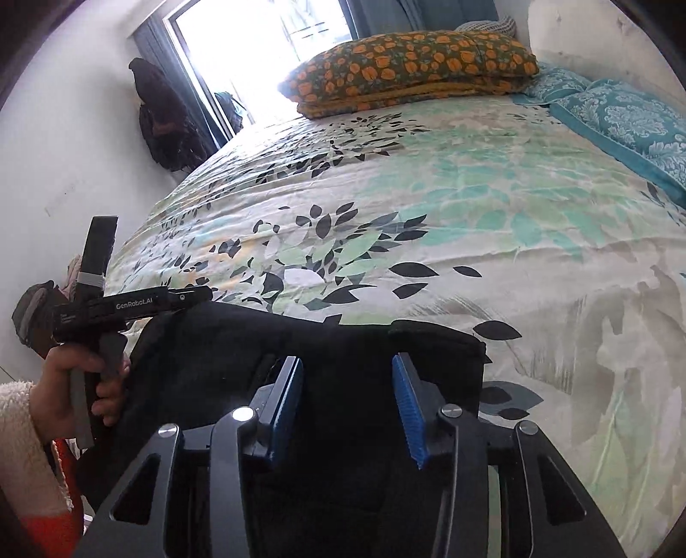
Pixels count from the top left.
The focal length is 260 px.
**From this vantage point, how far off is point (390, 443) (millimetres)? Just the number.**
113

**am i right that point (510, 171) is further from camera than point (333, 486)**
Yes.

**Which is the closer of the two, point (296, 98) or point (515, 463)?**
point (515, 463)

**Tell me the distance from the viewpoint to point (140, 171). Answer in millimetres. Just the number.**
1710

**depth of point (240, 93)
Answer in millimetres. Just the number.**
2383

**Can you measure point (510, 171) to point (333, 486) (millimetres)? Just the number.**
395

